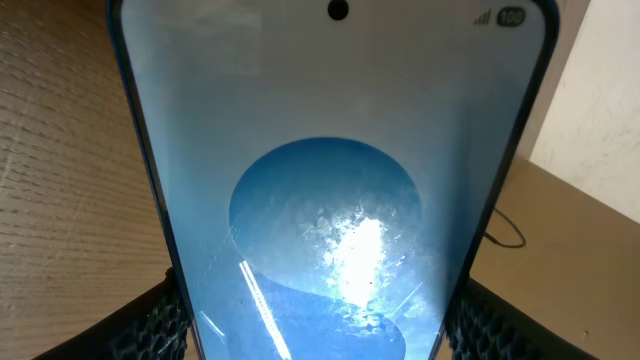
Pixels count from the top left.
Need depth of the phone located at (x=330, y=200) from the camera. Use mm. No need to be exact.
Answer:
approx. 76 millimeters
I'd like the distance from the camera to the spot at pixel (x=381, y=230). Use mm. No need to be exact.
Answer:
approx. 80 millimeters
In three-dimensional space, how far apart are the spot at pixel (x=460, y=180) and the spot at pixel (x=422, y=301)? Use mm. No need to be exact.
Answer:
approx. 38 millimeters
camera to the spot at pixel (x=274, y=133) longer than camera to the spot at pixel (x=552, y=130)? Answer yes or no.
Answer:
no
